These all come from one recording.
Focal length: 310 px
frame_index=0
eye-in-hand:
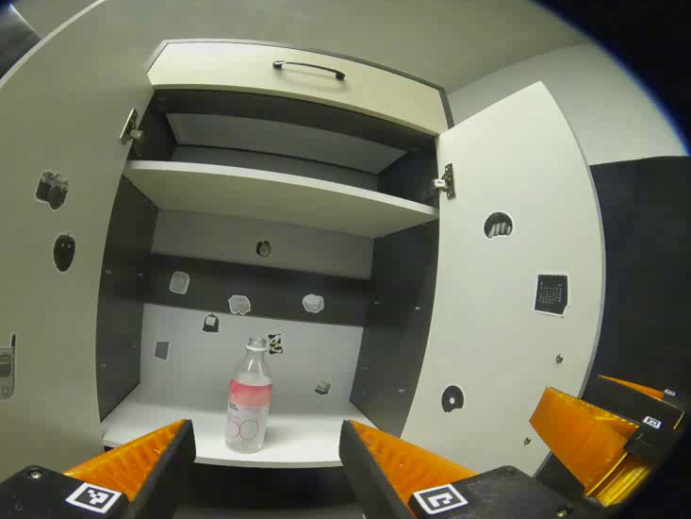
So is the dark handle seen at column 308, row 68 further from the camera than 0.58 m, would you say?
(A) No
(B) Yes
A
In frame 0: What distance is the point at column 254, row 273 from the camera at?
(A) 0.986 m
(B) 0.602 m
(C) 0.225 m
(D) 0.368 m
B
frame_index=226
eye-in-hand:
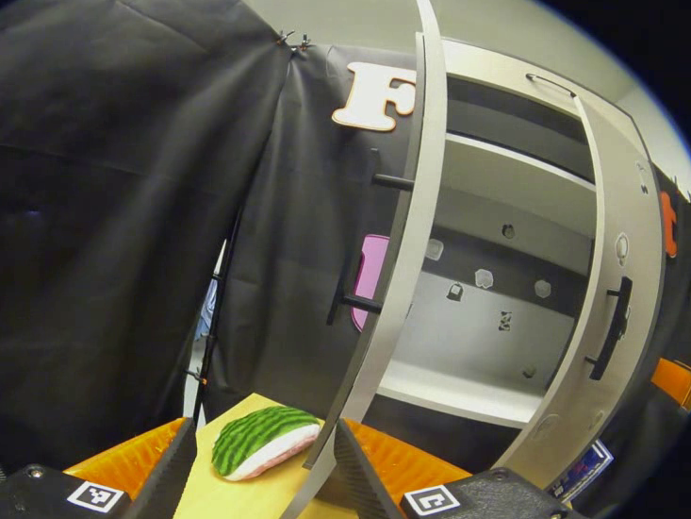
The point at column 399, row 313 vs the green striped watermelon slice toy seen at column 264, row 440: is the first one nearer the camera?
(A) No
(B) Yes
B
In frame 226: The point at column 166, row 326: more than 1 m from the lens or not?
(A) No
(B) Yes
A
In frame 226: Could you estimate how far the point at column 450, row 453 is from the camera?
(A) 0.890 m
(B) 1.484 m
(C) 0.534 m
C
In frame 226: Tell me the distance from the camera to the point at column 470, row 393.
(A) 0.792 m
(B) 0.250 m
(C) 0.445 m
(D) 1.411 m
C
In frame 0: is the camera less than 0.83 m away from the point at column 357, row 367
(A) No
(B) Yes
B
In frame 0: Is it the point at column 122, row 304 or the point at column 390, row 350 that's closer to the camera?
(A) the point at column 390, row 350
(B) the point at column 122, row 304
B
